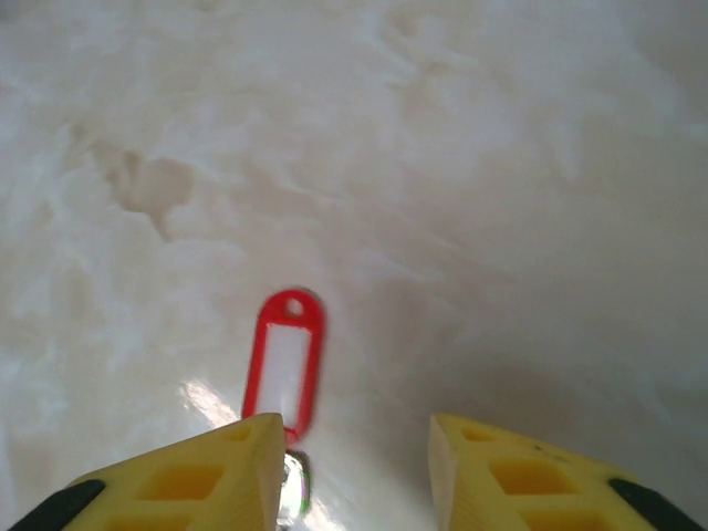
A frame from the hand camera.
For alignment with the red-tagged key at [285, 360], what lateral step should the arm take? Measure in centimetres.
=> 2.2 left
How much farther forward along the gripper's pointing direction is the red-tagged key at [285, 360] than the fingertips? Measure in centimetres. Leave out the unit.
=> 4.3
